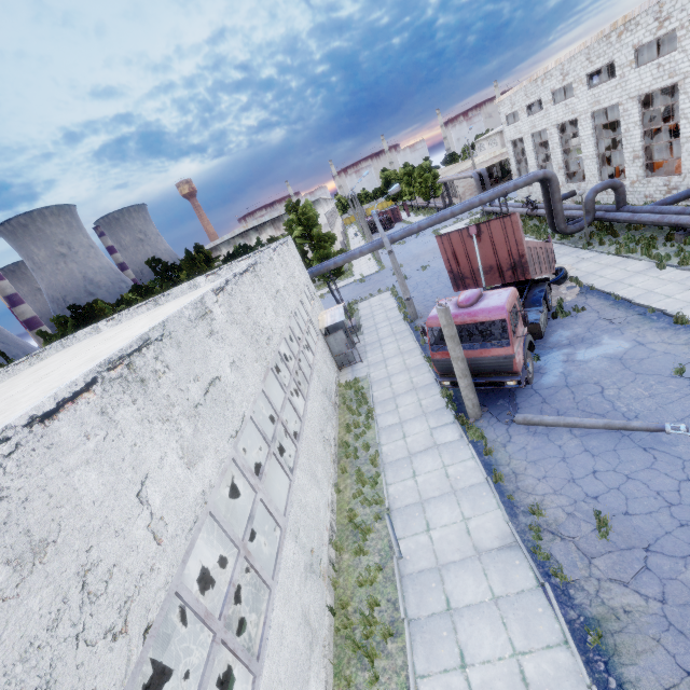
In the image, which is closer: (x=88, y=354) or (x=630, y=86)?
(x=88, y=354)

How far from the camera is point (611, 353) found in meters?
12.6

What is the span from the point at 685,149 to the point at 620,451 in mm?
21977

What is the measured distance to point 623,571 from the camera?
273 inches

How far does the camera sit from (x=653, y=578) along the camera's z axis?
671 cm

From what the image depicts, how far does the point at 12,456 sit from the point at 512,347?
11538 millimetres

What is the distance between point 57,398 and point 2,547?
155cm

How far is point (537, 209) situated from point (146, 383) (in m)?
33.8

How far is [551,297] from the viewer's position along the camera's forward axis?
17.1 metres

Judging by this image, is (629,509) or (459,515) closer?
(629,509)

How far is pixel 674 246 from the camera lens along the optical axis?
17.5 metres

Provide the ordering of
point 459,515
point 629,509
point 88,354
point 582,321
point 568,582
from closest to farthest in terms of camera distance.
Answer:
1. point 568,582
2. point 629,509
3. point 459,515
4. point 88,354
5. point 582,321

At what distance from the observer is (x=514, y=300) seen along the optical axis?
458 inches

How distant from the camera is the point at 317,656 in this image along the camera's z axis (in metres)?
7.16

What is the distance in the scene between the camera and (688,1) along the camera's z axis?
56.7ft

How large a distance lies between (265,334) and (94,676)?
8645 mm

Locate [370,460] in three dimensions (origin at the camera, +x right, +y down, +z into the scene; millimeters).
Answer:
(913, 4178, 12438)

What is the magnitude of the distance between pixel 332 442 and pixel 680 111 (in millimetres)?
26727

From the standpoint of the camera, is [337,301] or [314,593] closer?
[314,593]

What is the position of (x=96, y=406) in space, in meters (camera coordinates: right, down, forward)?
(-3.21, 0.80, 4.46)

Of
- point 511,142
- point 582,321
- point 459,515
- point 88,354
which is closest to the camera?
point 459,515

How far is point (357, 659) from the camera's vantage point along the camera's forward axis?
7.51 m

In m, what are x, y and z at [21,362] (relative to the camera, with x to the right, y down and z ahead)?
(-20.18, 1.11, 21.48)
